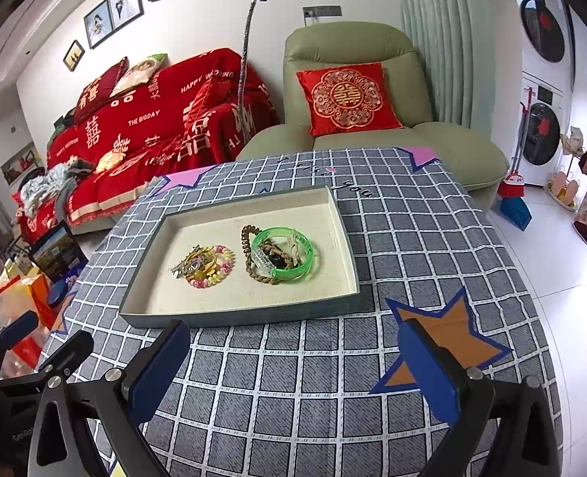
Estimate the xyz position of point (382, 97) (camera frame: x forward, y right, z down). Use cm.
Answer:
(91.9, 39.4, -63.4)

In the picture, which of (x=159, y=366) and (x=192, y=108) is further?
(x=192, y=108)

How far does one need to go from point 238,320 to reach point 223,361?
0.153 ft

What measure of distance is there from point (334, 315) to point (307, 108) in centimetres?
106.4

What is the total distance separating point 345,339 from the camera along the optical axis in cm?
22.3

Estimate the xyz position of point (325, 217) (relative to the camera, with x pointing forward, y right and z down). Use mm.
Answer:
(370, 48, -32)

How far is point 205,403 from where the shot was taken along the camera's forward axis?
0.188 metres

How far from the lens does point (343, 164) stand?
49.9 cm

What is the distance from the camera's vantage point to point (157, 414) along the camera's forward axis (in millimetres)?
177

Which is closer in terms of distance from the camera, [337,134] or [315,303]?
[315,303]

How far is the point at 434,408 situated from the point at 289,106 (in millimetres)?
1307

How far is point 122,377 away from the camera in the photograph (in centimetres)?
5.8

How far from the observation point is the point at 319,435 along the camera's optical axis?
0.156 metres

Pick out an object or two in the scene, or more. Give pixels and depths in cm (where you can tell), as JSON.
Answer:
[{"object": "grey checked tablecloth", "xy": [300, 411], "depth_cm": 17.6}, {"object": "silver hair clip", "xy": [181, 266], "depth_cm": 32.3}, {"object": "green bangle", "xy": [286, 252]}, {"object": "brown braided cord", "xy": [246, 232]}, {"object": "shallow grey-green tray", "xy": [236, 319], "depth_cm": 23.9}, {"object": "pink-yellow bead bracelet", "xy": [214, 264]}]

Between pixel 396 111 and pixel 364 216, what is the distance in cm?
92.1

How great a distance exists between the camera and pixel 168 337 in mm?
85

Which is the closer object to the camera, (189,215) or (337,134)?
(189,215)

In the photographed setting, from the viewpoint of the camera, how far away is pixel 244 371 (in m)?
0.211
